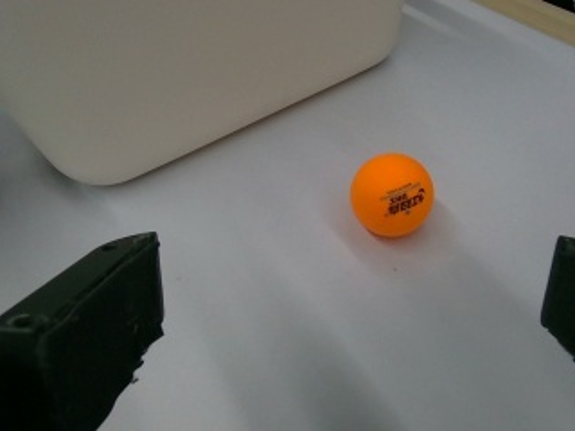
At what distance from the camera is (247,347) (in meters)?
0.171

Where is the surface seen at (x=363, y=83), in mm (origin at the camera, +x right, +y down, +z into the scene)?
(55, -95, 278)

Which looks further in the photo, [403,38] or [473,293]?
[403,38]

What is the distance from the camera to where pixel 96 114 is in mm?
192

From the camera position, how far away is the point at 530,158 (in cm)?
22.1

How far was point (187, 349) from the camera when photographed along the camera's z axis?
173 mm

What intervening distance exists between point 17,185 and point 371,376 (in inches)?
9.02

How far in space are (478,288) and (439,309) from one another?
0.023 meters

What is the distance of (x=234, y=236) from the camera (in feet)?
0.679

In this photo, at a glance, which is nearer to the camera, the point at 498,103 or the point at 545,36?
the point at 498,103

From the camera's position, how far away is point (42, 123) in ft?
0.614

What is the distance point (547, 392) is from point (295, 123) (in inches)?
7.74

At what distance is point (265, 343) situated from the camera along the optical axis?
0.171 m

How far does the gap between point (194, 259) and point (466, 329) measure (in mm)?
132

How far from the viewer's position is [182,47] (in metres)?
0.190

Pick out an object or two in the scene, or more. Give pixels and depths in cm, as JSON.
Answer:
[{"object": "ball", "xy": [390, 194], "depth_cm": 17.1}, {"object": "bin", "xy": [166, 72], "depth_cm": 19.4}]

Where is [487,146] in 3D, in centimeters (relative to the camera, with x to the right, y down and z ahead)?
(12.2, -4.2, 23.0)

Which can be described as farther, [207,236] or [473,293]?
[207,236]
